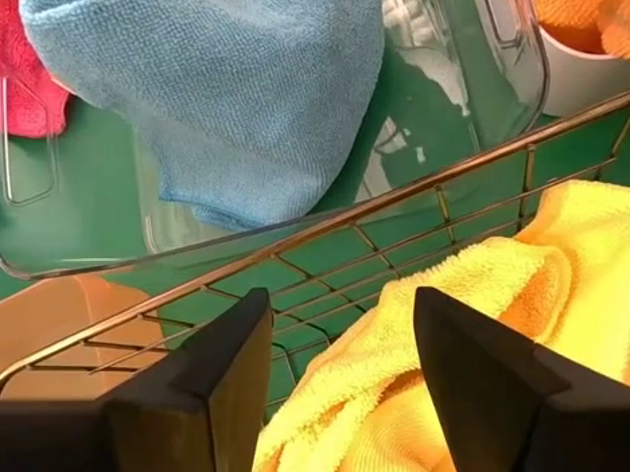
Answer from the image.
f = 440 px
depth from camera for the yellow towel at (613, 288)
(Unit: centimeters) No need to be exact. Depth: 15 cm.
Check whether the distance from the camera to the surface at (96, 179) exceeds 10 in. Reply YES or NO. YES
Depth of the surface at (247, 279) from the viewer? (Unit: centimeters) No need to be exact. I'd estimate 28 cm.
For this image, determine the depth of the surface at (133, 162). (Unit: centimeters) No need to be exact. Somewhere near 32 cm.
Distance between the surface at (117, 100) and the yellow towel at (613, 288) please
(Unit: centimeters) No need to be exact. Just about 19 cm.
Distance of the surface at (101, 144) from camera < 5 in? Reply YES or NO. NO
